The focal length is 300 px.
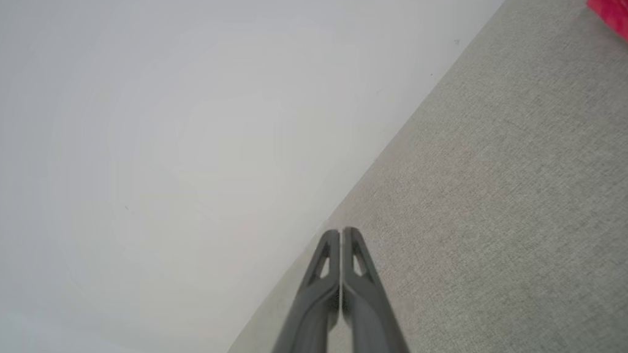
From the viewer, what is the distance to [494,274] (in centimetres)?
17.8

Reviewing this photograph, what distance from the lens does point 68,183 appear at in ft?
1.774

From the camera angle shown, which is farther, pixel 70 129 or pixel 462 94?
pixel 70 129

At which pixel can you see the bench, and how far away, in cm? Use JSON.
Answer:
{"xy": [525, 209], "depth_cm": 18.0}

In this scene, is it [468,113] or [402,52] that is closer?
[468,113]

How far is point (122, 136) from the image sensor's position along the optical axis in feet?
1.687

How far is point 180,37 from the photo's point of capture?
1.495 feet

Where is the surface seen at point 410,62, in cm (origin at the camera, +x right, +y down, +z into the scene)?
(16.0, -18.9, 50.1)

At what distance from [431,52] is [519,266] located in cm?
42.7

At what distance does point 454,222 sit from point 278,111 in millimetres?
364

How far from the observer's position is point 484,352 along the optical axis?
0.535 ft

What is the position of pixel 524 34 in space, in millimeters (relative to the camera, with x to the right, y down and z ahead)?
(195, -132, 270)

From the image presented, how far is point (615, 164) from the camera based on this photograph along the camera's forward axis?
0.147m

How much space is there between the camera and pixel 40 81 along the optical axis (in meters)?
0.462

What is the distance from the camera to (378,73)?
0.503m

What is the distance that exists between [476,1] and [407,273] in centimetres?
48.2

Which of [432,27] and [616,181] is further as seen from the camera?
[432,27]

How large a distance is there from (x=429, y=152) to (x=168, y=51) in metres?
0.399
